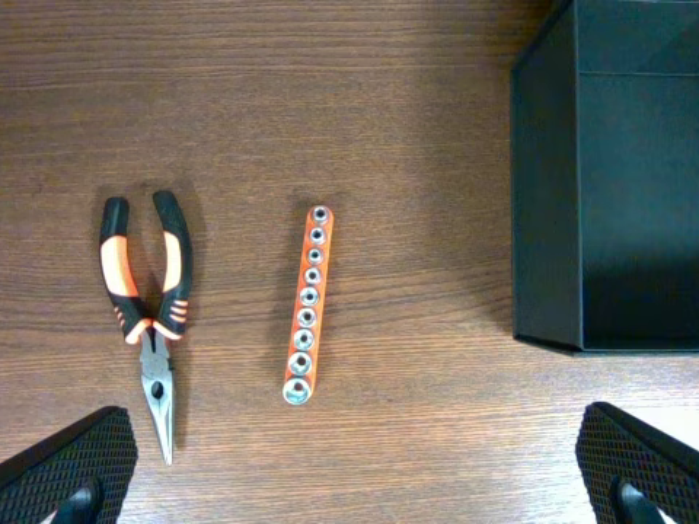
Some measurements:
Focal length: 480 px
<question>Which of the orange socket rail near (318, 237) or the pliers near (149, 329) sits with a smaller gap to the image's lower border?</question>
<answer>The pliers</answer>
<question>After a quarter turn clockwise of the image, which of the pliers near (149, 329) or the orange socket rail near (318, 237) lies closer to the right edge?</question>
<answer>The orange socket rail</answer>
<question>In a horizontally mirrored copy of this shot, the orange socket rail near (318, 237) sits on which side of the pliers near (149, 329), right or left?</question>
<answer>Left</answer>
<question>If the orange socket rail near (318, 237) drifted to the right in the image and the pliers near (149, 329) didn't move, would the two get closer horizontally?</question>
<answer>No</answer>
